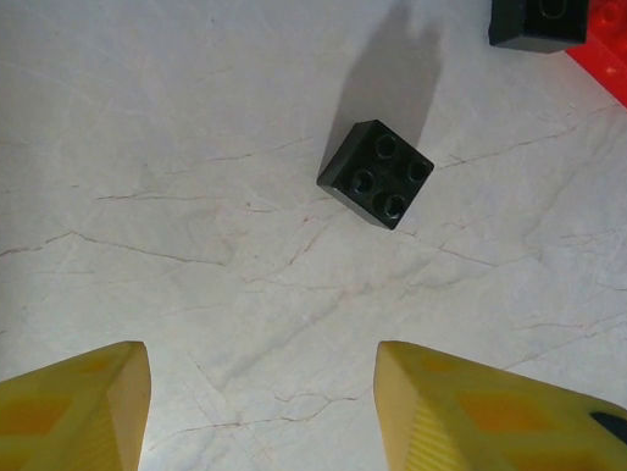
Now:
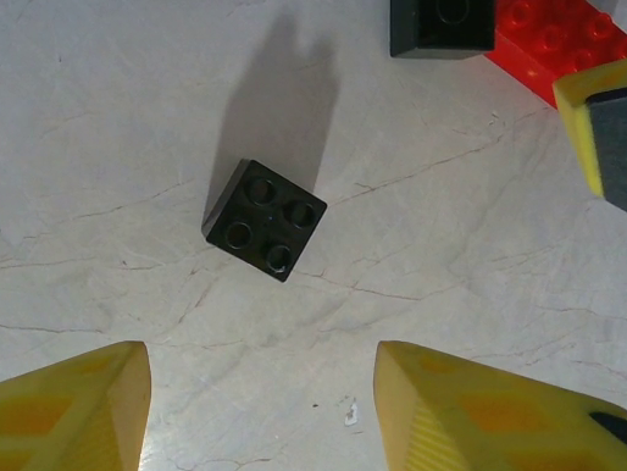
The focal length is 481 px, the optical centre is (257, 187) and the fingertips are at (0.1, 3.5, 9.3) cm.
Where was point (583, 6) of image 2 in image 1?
out of view
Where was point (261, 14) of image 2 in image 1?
out of view
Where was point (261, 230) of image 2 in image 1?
[379, 180]
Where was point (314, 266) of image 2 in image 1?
[408, 225]
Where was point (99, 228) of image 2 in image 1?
[230, 171]
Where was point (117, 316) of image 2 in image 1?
[238, 252]
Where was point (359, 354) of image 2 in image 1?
[440, 310]
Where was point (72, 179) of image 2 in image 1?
[212, 126]
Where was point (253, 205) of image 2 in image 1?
[376, 156]
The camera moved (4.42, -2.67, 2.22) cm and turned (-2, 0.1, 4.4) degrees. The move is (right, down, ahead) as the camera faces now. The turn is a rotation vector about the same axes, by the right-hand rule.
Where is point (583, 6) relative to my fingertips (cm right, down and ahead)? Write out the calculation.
Same point in image 1: out of view, so can't triangulate
Depth by eye ≈ 17.9 cm
Right of the camera ≈ 12.3 cm
Down from the camera ≈ -6.8 cm
From the fingertips = (right, down, depth) - fingertips = (12.3, -6.8, 17.9) - (0.1, 3.5, 9.3) = (12.2, -10.3, 8.6) cm
Between the fingers? no
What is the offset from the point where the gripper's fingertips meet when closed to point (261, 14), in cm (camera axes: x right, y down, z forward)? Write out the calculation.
Same point in image 1: out of view, so can't triangulate
Depth by eye ≈ 17.6 cm
Right of the camera = (x - centre x) · depth / focal length = (261 - 257) · 17.6 / 481 = 0.1 cm
Down from the camera = (y - centre y) · depth / focal length = (14 - 187) · 17.6 / 481 = -6.3 cm
From the fingertips = (right, down, depth) - fingertips = (0.1, -6.3, 17.6) - (0.1, 3.5, 9.3) = (0.0, -9.8, 8.3) cm
Between the fingers? no
